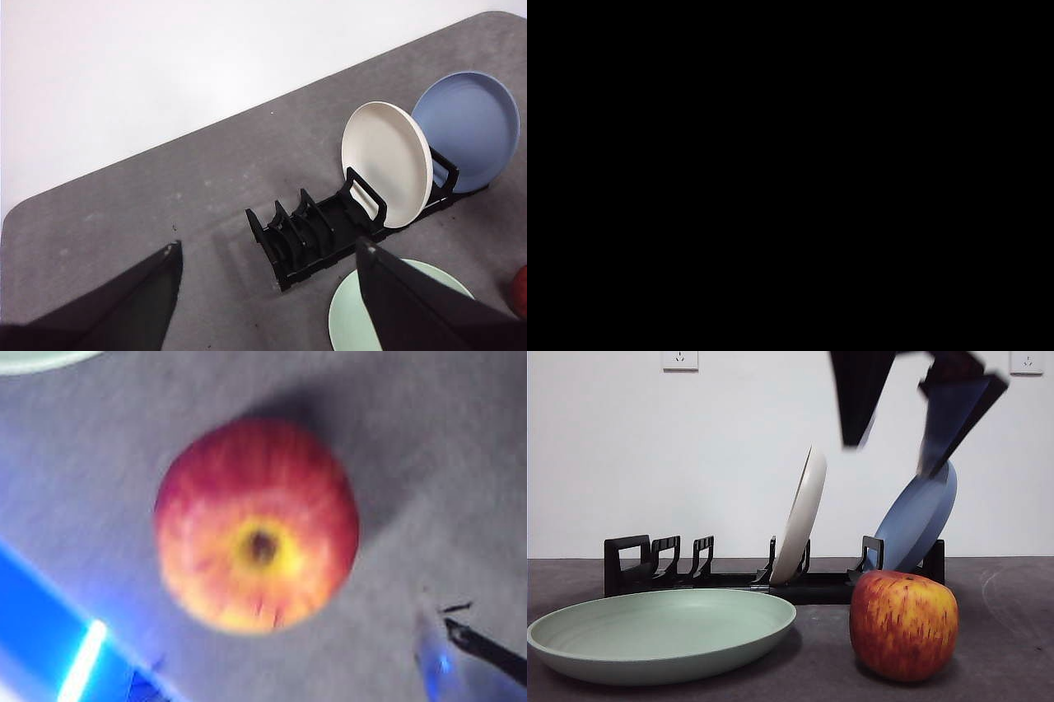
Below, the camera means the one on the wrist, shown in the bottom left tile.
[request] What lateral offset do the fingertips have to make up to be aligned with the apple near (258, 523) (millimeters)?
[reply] 18 mm to the right
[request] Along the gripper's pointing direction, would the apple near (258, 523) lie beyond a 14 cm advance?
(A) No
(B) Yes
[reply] (A) No
